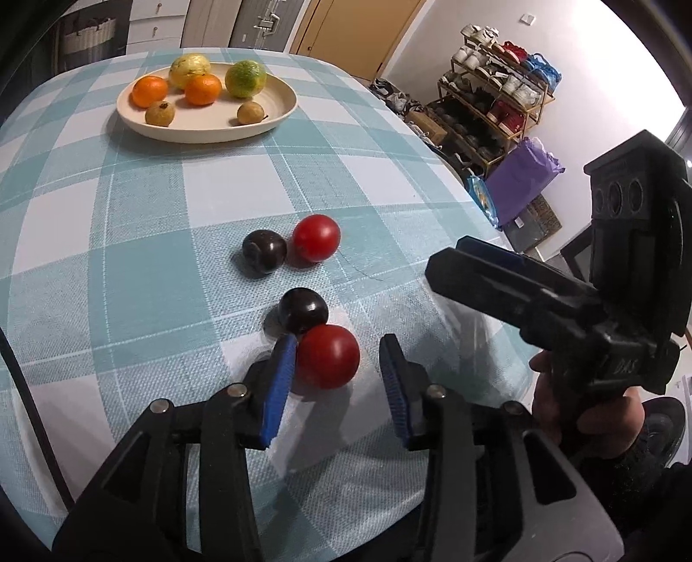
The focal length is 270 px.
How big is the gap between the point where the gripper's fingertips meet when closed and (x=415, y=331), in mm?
71

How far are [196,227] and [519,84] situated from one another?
5.529ft

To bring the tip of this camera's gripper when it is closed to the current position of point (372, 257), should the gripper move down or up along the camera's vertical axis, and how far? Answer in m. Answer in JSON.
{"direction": "up", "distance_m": 0.045}

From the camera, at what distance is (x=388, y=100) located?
1.699 m

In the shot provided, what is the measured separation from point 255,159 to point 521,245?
5.347ft

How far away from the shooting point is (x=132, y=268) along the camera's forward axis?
0.121m

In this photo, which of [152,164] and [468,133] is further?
[468,133]

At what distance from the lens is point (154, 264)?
128 millimetres

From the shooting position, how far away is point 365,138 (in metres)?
0.303

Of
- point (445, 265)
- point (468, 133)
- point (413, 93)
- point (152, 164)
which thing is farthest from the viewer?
point (413, 93)

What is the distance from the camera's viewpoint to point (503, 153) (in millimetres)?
1270

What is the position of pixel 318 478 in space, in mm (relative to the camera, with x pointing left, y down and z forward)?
(10, 105, 104)

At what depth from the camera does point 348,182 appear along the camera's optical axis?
0.237m

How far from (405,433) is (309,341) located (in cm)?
6.5

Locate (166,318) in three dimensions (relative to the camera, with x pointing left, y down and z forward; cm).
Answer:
(9.1, 2.5, 11.7)

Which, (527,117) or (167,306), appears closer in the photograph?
(167,306)

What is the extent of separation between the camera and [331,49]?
5.508 ft

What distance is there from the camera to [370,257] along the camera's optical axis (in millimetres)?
197

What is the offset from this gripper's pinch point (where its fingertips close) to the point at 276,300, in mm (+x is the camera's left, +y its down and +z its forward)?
(36, -18, 19)

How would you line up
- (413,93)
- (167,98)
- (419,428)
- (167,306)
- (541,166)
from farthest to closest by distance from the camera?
(413,93), (541,166), (167,98), (167,306), (419,428)

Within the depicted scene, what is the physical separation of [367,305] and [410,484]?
4.78 inches

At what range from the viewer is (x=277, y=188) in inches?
7.77

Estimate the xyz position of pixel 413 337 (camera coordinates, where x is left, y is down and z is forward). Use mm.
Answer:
(-51, 46, 174)

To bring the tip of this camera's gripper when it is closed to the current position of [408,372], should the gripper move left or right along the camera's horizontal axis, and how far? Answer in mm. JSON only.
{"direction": "right", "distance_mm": 25}

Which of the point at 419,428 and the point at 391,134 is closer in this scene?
the point at 419,428

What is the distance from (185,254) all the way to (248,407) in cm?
10.7

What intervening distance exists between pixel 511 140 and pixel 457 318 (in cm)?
157.5
